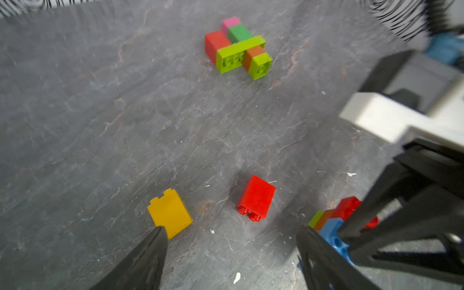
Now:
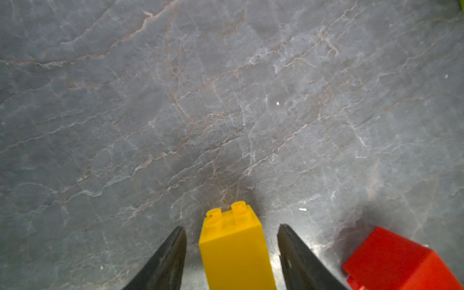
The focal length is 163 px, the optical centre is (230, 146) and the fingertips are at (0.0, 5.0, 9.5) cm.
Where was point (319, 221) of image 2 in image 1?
[218, 188]
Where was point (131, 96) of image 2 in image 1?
[103, 162]
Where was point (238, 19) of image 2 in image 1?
[153, 112]
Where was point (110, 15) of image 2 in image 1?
[87, 129]
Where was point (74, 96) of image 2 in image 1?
[71, 172]
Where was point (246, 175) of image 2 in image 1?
[173, 179]
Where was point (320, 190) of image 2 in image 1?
[213, 173]
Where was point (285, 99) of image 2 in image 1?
[184, 138]
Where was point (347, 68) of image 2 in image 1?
[210, 116]
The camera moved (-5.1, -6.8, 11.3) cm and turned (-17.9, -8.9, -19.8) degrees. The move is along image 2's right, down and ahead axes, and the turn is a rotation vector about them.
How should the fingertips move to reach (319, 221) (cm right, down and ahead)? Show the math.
In image 1: (218, 188)
Lens distortion: small
Corrected for the turn = (218, 188) rotated by (17.9, 8.9, 19.8) degrees = (239, 135)
Shift in y = 135 - 221 = -86 px
Pixels from centre = 135 - 146 = -11 px
Depth = (focal length · move down - pixels from centre · move ahead) / shift = (163 · (-6.8) - (-11) · 11.3) / (-86) = (-1108.4 - (-124.3)) / (-86) = -984.1 / (-86) = 11.4 cm
Right of the camera ≈ 6.2 cm
Down from the camera ≈ 5.0 cm
Offset = (right, down, depth) - fingertips = (6.2, 5.0, 11.4) - (0.0, 5.0, 9.5) = (6.2, 0.0, 1.9) cm
Between the fingers? no
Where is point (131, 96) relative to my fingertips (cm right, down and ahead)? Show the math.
In image 1: (103, 162)
Lens distortion: small, but non-square pixels can throw off triangulation
Depth ≈ 10.9 cm
Right of the camera ≈ -6.7 cm
Down from the camera ≈ -3.1 cm
Offset = (right, down, depth) - fingertips = (-6.7, -3.1, 10.9) - (0.0, 5.0, 9.5) = (-6.7, -8.1, 1.4) cm
Between the fingers? no
